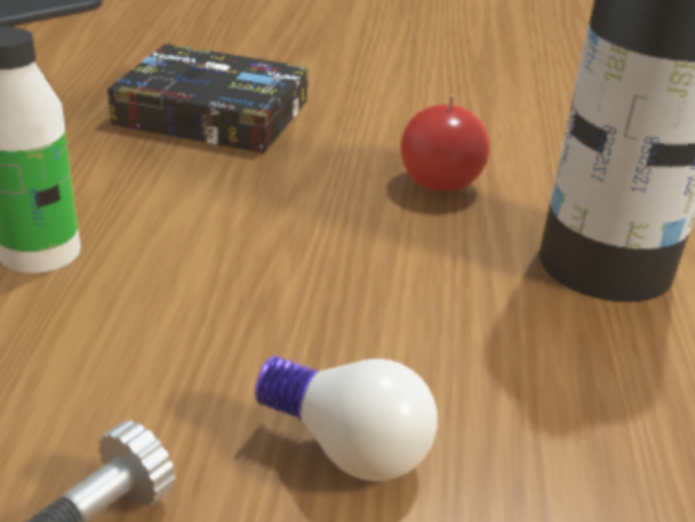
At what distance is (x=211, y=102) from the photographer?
712mm

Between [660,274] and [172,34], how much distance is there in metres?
0.551

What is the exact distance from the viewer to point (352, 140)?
74.4cm

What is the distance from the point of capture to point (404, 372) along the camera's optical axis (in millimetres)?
423

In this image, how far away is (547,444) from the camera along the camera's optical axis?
0.467m

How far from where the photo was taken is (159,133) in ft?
2.402

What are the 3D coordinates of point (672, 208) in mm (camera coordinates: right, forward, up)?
(189, 542, 30)

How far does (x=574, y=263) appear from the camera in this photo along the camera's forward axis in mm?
576

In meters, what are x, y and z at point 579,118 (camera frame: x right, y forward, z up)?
(0.135, 0.543, 0.082)

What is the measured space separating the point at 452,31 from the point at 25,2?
43.4 centimetres

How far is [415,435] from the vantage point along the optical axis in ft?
1.346

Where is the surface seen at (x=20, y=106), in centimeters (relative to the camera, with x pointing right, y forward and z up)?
(-18.1, 51.3, 8.5)

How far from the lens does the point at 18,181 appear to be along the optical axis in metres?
0.531

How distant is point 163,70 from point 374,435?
1.484 feet

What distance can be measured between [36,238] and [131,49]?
1.228 feet

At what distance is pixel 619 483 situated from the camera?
1.466ft
